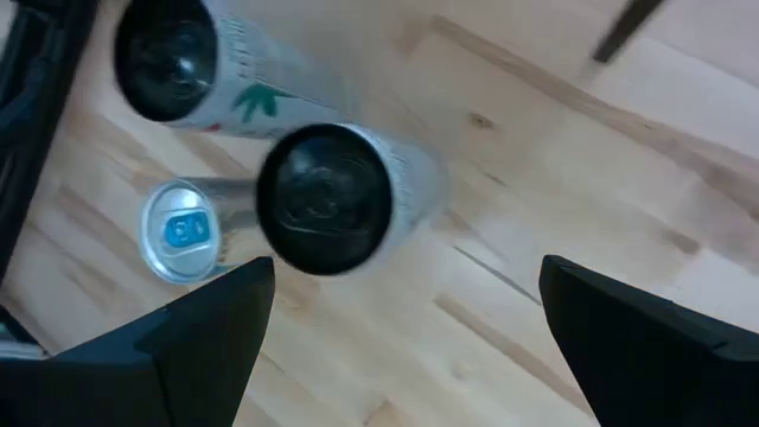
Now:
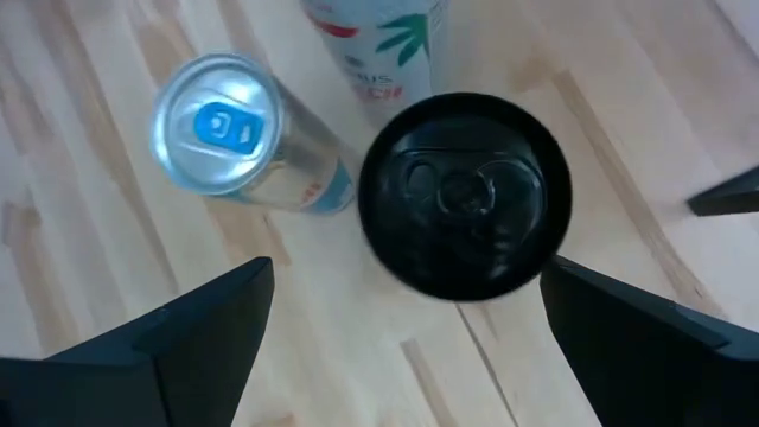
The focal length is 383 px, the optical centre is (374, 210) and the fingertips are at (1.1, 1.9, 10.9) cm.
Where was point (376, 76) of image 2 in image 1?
[269, 132]
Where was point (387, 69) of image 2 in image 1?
[270, 124]
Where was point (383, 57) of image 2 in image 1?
[256, 121]
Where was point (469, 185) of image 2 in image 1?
[323, 190]
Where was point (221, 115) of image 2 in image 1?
[179, 224]
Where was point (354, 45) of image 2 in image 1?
[233, 128]
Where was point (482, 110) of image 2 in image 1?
[311, 134]
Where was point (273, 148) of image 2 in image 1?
[219, 227]
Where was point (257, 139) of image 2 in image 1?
[208, 226]
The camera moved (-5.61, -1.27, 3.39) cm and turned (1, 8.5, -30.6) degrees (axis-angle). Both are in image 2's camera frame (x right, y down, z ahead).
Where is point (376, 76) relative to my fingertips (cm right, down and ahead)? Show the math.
Match in image 1: (269, 132)
Lens distortion: small
Without the rotation = (269, 132) rotated by (-1, -8.5, 30.6) degrees = (264, 76)
Parallax in x = 264 − 376 = -112 px
Pixels from centre = 264 − 374 = -110 px
Depth = (focal length × move right − pixels from centre × move ahead) / parallax = (383 × (-5.61) − (-110) × 3.39) / (-112) = (-2148.63 − (-372.9)) / (-112) = -1775.73 / (-112) = 15.9 cm
Right of the camera = (x − centre x) × depth / focal length = (376 − 374) × 15.9 / 383 = 0.1 cm
Down from the camera = (y − centre y) × depth / focal length = (76 − 210) × 15.9 / 383 = -5.6 cm
Offset = (right, down, depth) − fingertips = (0.1, -5.6, 15.9) − (1.1, 1.9, 10.9) = (-1.0, -7.5, 5.0) cm
Is that point where the fingertips would close? no
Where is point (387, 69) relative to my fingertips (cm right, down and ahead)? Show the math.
Match in image 1: (270, 124)
Lens distortion: small
Without the rotation = (270, 124) rotated by (-1, -8.5, 30.6) degrees = (270, 70)
Parallax in x = 270 − 387 = -117 px
Pixels from centre = 270 − 374 = -104 px
Depth = (focal length × move right − pixels from centre × move ahead) / parallax = (383 × (-5.61) − (-104) × 3.39) / (-117) = (-2148.63 − (-352.56)) / (-117) = -1796.07 / (-117) = 15.4 cm
Right of the camera = (x − centre x) × depth / focal length = (387 − 374) × 15.4 / 383 = 0.5 cm
Down from the camera = (y − centre y) × depth / focal length = (69 − 210) × 15.4 / 383 = -5.7 cm
Offset = (right, down, depth) − fingertips = (0.5, -5.7, 15.4) − (1.1, 1.9, 10.9) = (-0.6, -7.6, 4.5) cm
Is that point where the fingertips would close? no
